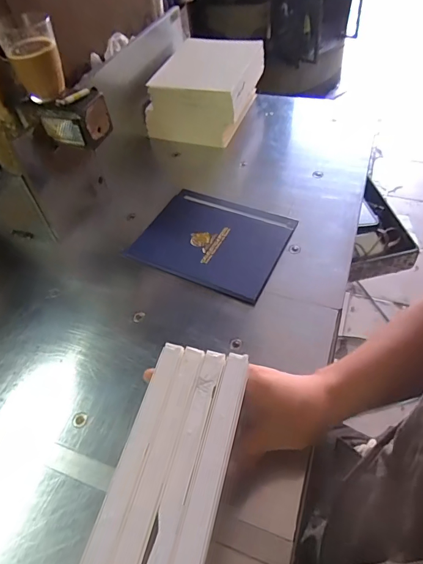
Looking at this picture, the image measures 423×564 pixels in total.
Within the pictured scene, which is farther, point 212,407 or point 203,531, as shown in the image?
point 212,407

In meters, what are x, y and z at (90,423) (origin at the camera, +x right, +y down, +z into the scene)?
(-0.131, 0.152, 0.457)

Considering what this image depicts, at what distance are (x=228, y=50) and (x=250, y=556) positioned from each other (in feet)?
2.675

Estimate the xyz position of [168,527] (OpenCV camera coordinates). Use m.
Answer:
(-0.025, 0.143, 0.250)

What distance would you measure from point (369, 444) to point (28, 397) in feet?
1.392

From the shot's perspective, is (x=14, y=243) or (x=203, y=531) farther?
(x=14, y=243)

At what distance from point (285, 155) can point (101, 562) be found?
0.630 metres

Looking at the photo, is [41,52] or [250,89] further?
[250,89]

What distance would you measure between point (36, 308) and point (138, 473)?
1.161 feet

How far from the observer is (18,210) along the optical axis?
1.928 ft

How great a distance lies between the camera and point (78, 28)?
58.3 cm

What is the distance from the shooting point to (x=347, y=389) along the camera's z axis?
0.385m

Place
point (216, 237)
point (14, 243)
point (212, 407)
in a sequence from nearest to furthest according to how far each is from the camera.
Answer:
point (212, 407)
point (216, 237)
point (14, 243)

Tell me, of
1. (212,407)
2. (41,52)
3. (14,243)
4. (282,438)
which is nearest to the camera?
(212,407)

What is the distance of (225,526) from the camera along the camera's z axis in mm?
389

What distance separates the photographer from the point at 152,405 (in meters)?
0.291

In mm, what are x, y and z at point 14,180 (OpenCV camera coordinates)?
(-263, -137, 531)

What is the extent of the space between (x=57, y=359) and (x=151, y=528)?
304 millimetres

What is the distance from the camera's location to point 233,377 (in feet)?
0.986

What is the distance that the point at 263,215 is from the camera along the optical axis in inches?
24.52

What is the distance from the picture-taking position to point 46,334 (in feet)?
1.737

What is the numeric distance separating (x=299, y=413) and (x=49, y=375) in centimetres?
29.8

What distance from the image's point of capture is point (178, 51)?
32.67 inches
